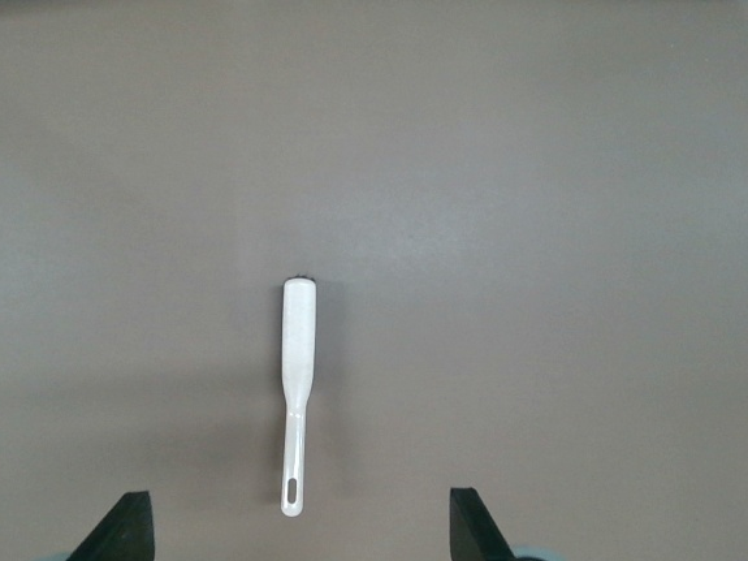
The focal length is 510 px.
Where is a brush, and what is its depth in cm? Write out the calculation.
Location: (297, 350)
Endpoints: (298, 277), (298, 514)
Size in the image = 514 - 277 = 237 px
True size ≈ 28.6 cm
Distance from the camera = focal length · true size / size in the image = 510 · 28.6 / 237 = 61.5 cm
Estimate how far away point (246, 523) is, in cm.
66.3
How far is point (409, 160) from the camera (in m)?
0.639
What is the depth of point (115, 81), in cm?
62.6
